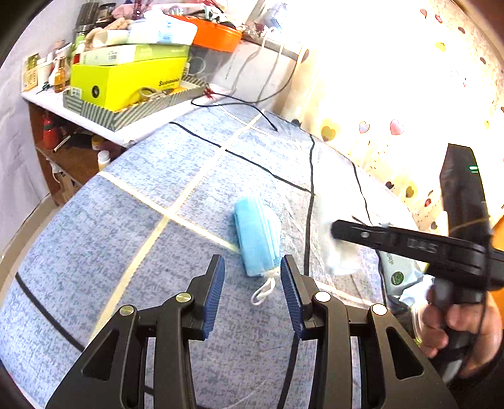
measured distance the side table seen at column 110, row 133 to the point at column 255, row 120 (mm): 323
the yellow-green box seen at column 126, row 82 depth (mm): 238
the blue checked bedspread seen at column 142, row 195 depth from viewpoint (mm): 185
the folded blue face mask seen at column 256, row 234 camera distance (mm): 186
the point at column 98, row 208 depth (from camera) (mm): 152
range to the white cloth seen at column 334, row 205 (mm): 193
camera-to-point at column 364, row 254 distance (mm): 278
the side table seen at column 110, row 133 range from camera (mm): 237
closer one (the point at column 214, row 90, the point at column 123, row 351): point at column 123, row 351
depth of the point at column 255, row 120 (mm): 432
